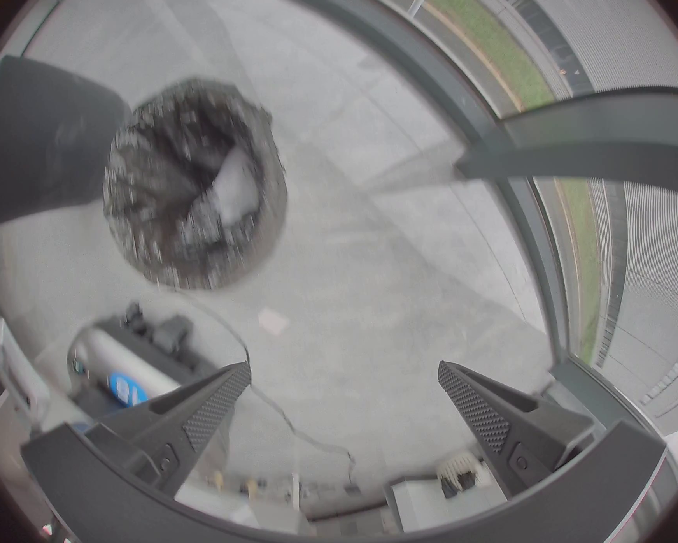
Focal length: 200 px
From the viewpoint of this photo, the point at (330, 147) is 38.1 centimeters away.
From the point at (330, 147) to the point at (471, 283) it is 52.6 centimeters.
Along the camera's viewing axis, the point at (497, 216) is 46.0 centimeters out.
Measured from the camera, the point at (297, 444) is 69.5 centimeters away.
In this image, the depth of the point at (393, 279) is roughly 49.5 centimeters.
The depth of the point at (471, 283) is 52.6 centimeters.
